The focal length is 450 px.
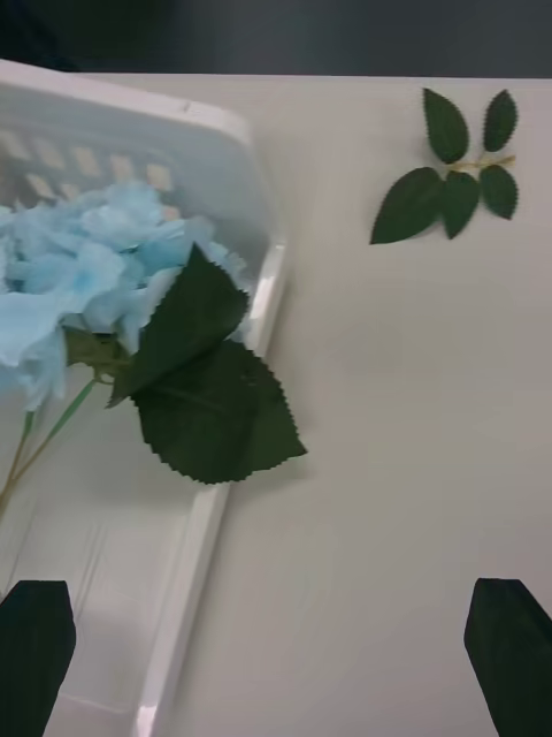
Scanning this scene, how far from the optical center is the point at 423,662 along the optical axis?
291 mm

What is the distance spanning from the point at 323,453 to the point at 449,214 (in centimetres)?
21.4

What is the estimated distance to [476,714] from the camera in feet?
0.932

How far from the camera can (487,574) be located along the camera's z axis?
0.303 meters

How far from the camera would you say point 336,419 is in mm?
326

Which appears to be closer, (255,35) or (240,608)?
(240,608)

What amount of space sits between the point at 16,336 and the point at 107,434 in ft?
0.341

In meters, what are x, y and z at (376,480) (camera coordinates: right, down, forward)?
(0.072, 0.079, 0.316)

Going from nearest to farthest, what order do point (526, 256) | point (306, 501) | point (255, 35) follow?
point (306, 501) < point (526, 256) < point (255, 35)

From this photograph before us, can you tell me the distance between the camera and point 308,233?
1.178 ft

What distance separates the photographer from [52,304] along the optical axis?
24.4 cm

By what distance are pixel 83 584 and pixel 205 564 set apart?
8.5cm

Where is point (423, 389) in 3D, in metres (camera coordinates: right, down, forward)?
(0.110, 0.015, 0.331)

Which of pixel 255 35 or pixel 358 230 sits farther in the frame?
pixel 255 35

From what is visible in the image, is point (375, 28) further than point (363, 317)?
Yes

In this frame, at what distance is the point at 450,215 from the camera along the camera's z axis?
1.175 feet

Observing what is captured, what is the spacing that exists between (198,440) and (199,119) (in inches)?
7.21

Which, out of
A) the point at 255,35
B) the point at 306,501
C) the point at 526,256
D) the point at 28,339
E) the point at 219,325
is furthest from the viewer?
the point at 255,35

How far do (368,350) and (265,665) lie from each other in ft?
0.738

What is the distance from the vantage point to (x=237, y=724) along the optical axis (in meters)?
0.282

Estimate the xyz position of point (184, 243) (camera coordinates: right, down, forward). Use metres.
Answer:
(-0.055, -0.077, 0.277)

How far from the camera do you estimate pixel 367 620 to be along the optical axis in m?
0.296

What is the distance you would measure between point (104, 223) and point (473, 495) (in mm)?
301
